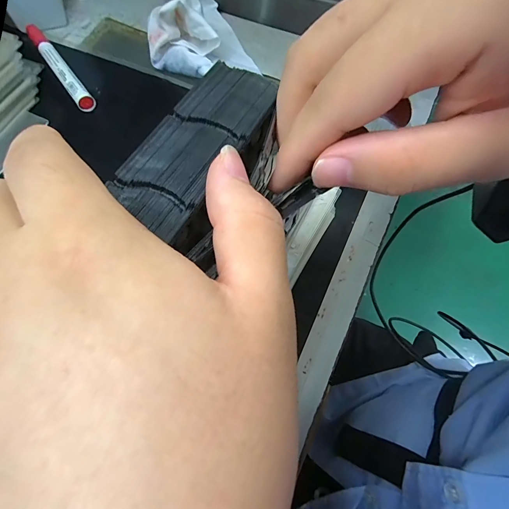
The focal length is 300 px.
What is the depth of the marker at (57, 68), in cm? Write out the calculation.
Edge pixels: (26, 26), (92, 110)
Actual span across the line of sight ≈ 11.2 cm
Apparent span = sqrt((92 - 26)^2 + (110 - 26)^2) = 107 px
Depth = focal length * actual span / apparent span = 300 * 11.2 / 107 = 31.4 cm
